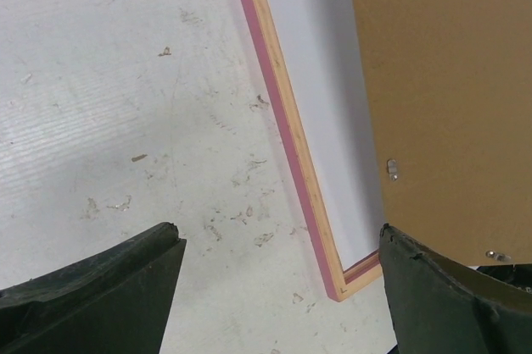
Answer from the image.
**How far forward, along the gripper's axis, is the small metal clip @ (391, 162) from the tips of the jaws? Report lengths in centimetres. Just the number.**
17.1

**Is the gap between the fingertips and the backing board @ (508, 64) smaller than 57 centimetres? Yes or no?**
yes

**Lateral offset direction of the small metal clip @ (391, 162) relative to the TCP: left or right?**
right

